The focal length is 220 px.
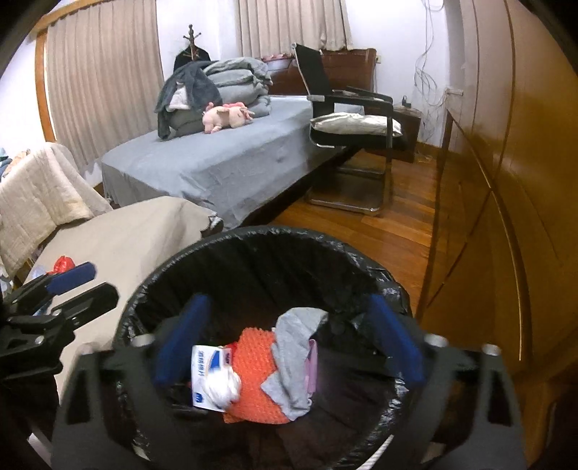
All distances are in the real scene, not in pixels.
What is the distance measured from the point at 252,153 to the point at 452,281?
0.874m

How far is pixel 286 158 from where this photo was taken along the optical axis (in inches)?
42.90

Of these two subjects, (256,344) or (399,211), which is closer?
(256,344)

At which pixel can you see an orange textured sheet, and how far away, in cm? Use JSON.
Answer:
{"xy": [257, 380], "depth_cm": 25.4}

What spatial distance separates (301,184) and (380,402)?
4.302 feet

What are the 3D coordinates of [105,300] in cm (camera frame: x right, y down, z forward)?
(-12.1, 4.2, 10.2)

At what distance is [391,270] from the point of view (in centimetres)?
88.9

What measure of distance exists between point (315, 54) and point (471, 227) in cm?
123.8

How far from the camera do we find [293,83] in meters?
2.107

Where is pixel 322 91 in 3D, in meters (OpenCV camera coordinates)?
(0.176, -0.798, 1.018)

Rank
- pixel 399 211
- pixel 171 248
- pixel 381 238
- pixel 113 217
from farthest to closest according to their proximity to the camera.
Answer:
pixel 399 211, pixel 381 238, pixel 113 217, pixel 171 248

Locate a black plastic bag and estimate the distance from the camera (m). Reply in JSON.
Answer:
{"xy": [253, 253], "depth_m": 0.319}

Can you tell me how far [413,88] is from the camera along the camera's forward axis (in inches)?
59.04

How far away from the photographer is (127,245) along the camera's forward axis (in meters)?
0.346

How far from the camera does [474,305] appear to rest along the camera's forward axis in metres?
0.253

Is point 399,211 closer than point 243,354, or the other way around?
point 243,354

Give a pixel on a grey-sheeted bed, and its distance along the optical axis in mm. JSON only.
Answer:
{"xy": [224, 163], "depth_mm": 807}

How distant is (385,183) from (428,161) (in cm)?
123.3

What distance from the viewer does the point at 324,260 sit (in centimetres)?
28.9

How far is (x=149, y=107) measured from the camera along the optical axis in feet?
6.291

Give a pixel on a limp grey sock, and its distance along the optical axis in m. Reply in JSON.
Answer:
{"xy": [293, 362], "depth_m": 0.243}

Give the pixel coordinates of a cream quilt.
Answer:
(40, 195)
